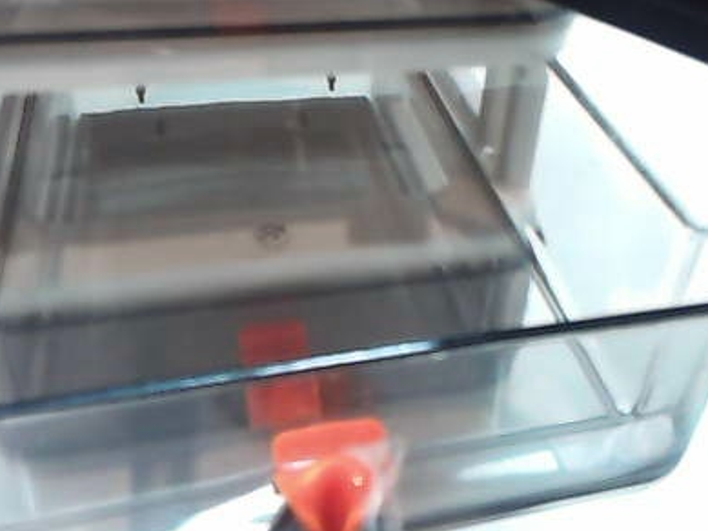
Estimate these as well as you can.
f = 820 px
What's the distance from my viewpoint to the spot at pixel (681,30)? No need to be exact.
9cm.
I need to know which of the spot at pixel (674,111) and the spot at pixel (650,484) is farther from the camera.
The spot at pixel (674,111).
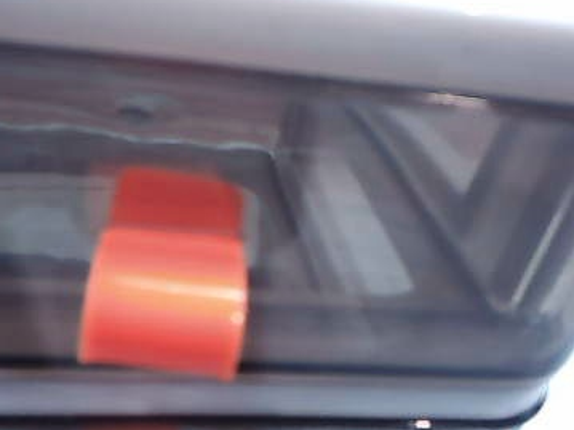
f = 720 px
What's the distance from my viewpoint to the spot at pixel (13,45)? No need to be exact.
7cm.
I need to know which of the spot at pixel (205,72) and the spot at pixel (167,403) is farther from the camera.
The spot at pixel (167,403).
